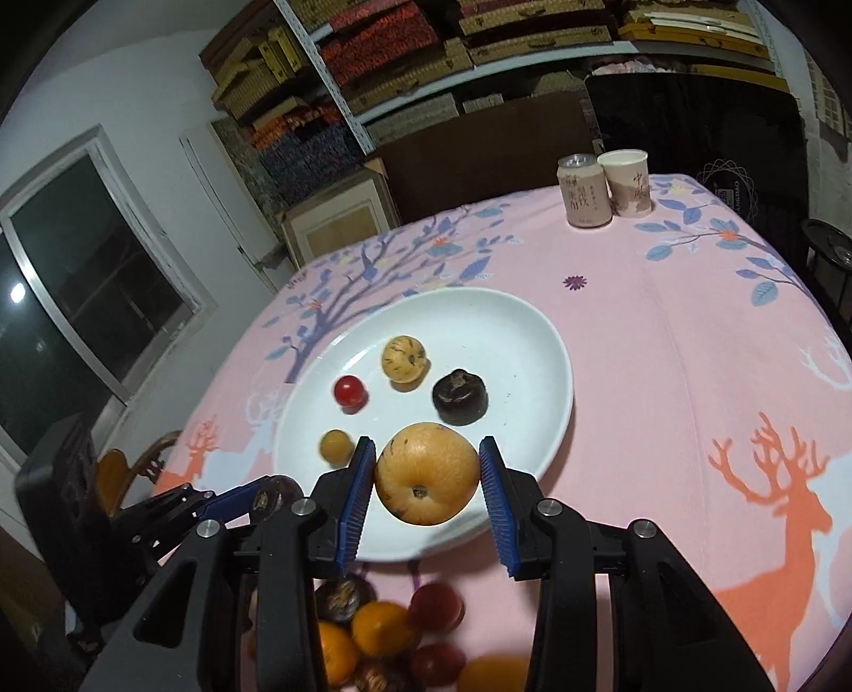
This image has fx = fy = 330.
Question: If the camera wanted to lean toward the paper cup, which way would it lean, right or left?
[1] right [2] left
Answer: [1]

Question: If something is placed just right of the paper cup in the picture, is it on the side of the paper cup that faces the round yellow fruit at x=427, y=469?
[1] no [2] yes
Answer: [1]

Question: If fog creeps into the image from the bottom edge, which of the round yellow fruit at x=427, y=469 or the paper cup is swallowed first?
[1] the round yellow fruit [2] the paper cup
Answer: [1]

Question: Would the round yellow fruit at x=427, y=469 need a longer hook than the red cherry tomato at x=350, y=393 to pull it in to the camera?
[1] no [2] yes
Answer: [1]

